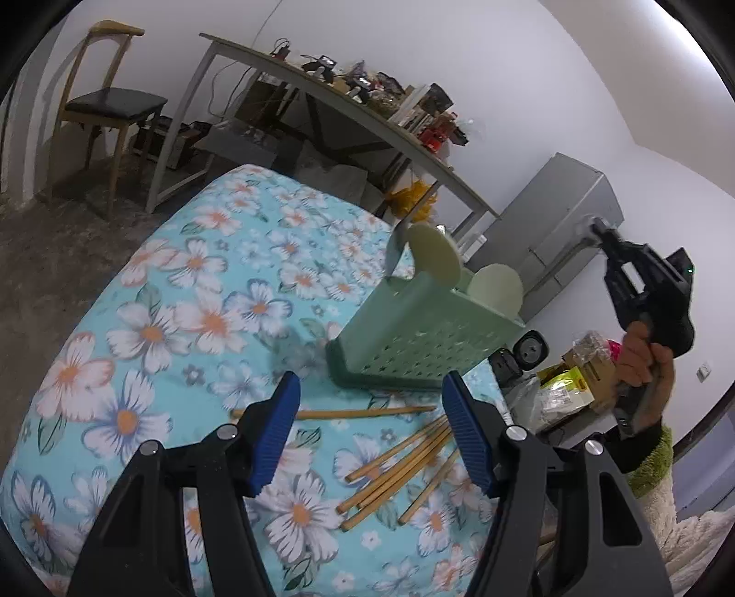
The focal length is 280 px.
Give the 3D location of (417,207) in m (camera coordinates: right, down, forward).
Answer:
(0.267, -0.543, 1.432)

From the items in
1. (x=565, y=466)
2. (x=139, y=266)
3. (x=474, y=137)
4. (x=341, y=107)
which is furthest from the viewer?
(x=474, y=137)

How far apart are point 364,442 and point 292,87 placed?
2.028 m

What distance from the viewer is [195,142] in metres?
1.135

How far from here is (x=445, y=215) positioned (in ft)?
7.141

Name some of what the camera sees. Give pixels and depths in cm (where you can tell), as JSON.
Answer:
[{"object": "long desk", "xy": [367, 120], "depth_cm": 71.1}, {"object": "floral tablecloth", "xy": [193, 294], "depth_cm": 21.9}, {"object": "grey metal blade", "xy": [394, 253], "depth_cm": 23.2}, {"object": "grey cabinet", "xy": [560, 215], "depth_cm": 162.4}, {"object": "green perforated utensil holder", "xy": [413, 340], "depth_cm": 25.1}, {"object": "wooden chair", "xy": [110, 101]}]

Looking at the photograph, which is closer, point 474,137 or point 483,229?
point 474,137

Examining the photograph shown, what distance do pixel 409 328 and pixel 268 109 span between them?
1677 mm

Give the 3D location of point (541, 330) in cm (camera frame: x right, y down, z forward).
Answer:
(151.7, 18.5, 213.1)

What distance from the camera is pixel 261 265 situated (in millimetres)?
308

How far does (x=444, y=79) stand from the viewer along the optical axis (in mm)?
1498

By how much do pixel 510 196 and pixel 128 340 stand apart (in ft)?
8.682

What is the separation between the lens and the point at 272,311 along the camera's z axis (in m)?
0.276

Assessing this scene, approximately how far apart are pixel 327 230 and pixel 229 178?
19.9 centimetres

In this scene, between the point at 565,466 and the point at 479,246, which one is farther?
the point at 479,246

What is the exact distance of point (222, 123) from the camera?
83.8 cm

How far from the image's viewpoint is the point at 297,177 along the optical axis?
1095mm

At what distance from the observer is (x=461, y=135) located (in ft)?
5.356
